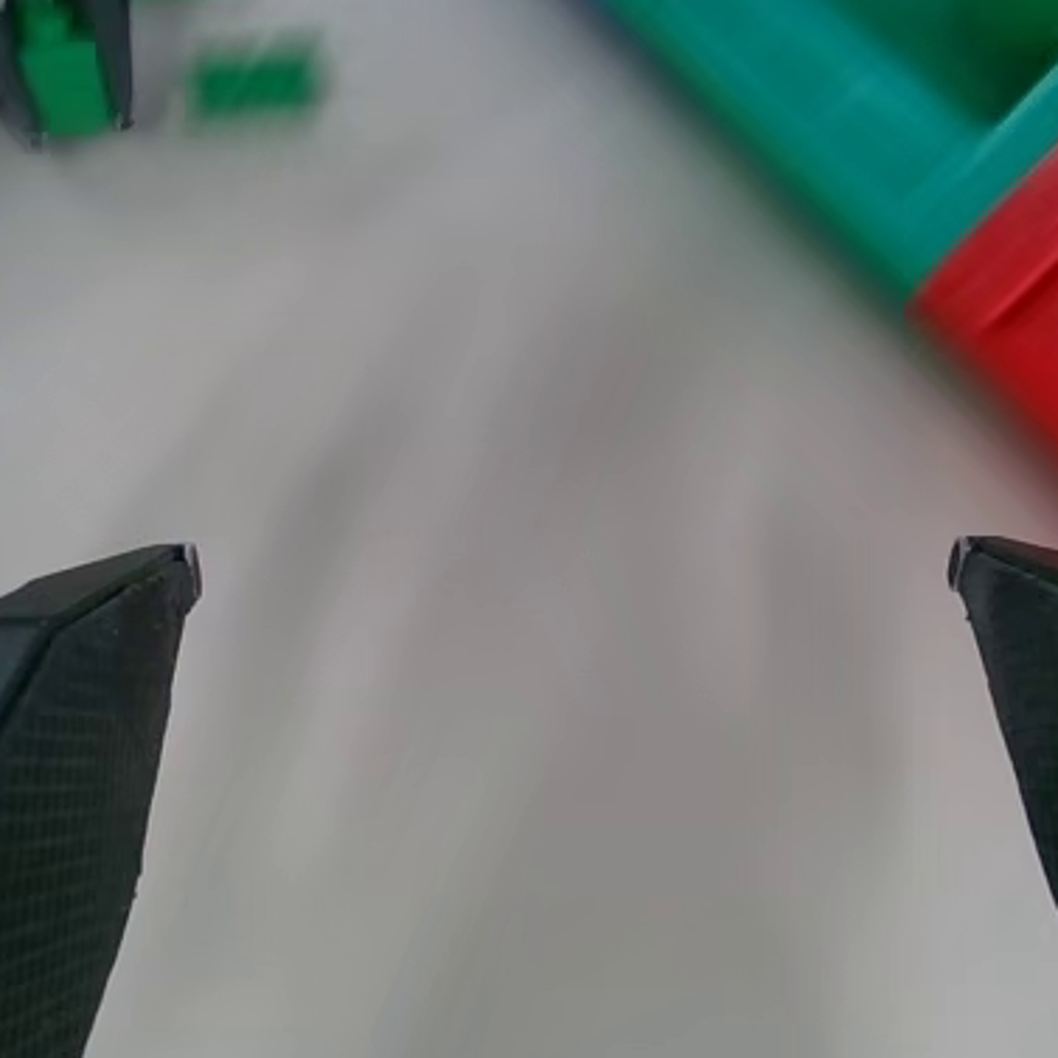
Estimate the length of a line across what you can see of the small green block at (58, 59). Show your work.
Real size ≈ 1.6 cm
Endpoints: (24, 71), (94, 48)
Size in the image = √((94 − 24)² + (71 − 48)²) = 74 px
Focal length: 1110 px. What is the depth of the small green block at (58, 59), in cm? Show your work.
Distance = focal length × real size / size in the image = 1110 × 1.6 / 74 = 24.0 cm
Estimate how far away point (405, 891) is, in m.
0.155
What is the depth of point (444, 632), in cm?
18.3
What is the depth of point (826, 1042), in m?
0.143
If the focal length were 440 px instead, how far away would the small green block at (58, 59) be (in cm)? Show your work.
Distance = focal length × real size / size in the image = 440 × 1.6 / 74 = 9.5 cm
